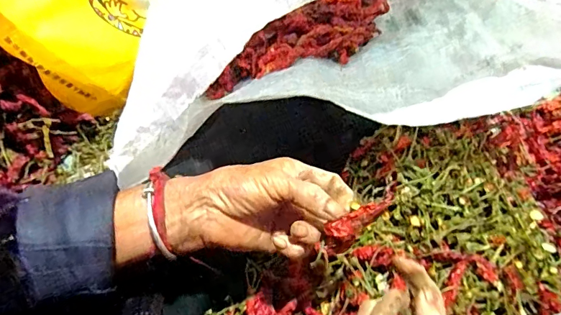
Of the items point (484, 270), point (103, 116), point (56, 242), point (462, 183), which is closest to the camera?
point (56, 242)

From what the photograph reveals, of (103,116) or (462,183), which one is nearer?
(462,183)

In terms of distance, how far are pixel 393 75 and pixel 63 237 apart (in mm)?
364

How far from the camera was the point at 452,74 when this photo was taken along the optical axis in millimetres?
443

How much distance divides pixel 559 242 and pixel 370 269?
20.0 cm

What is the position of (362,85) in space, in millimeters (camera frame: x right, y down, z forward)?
(89, -79, 448)

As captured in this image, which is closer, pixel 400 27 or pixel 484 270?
pixel 484 270

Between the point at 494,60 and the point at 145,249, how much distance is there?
1.237ft

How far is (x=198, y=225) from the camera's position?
29.7 centimetres

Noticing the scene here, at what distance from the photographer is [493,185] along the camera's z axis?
0.414 m

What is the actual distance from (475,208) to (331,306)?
0.176 meters

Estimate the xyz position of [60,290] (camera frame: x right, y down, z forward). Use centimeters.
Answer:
(-15.3, 9.3, 28.6)

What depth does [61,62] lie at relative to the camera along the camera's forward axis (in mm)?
472

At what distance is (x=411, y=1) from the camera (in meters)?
0.650

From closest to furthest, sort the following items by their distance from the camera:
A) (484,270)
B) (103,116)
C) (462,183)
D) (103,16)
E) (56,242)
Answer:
(56,242), (484,270), (462,183), (103,16), (103,116)

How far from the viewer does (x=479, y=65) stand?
1.415 ft

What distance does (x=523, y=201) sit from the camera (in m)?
0.421

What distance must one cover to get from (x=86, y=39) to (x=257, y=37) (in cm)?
22.5

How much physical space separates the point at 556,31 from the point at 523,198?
0.570ft

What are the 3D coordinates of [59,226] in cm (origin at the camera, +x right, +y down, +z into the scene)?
(-15.3, 4.8, 28.4)

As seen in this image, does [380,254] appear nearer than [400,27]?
Yes

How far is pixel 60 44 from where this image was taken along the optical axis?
18.35 inches

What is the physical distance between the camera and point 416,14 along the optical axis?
0.616 meters
